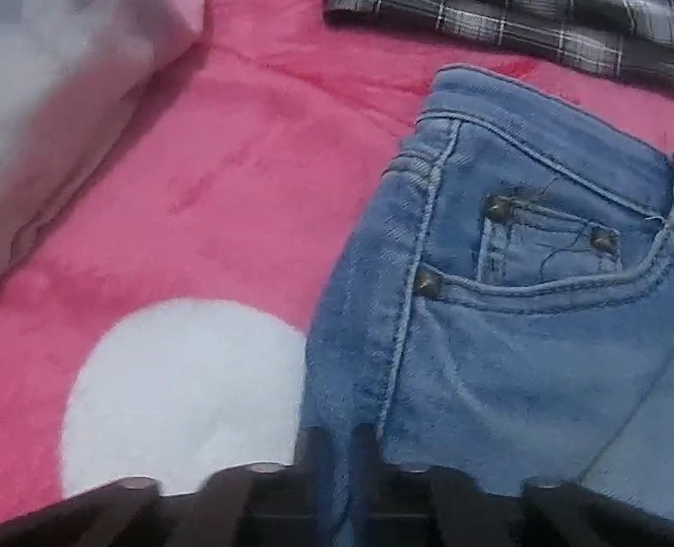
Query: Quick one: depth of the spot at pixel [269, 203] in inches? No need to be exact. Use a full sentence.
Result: In camera coordinates, the spot at pixel [269, 203] has a depth of 9 inches.
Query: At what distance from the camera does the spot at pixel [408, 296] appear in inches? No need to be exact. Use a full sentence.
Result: The spot at pixel [408, 296] has a depth from the camera of 7 inches.
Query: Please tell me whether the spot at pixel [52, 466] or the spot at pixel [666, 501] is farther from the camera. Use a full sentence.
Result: Ranking the spot at pixel [52, 466] and the spot at pixel [666, 501] by depth, the farther comes out as the spot at pixel [52, 466].
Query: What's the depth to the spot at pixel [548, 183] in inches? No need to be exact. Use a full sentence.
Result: Looking through the camera, the spot at pixel [548, 183] is about 8 inches away.
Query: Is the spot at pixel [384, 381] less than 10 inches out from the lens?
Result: Yes
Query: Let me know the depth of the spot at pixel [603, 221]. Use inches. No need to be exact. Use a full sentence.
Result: The z-distance from the camera to the spot at pixel [603, 221] is 8 inches.
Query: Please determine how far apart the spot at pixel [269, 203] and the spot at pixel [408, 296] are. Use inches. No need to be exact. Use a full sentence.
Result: As the crow flies, the spot at pixel [269, 203] to the spot at pixel [408, 296] is 3 inches.
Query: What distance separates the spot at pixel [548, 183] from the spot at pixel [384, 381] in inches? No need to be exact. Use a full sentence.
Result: The spot at pixel [384, 381] lies at a distance from the spot at pixel [548, 183] of about 4 inches.
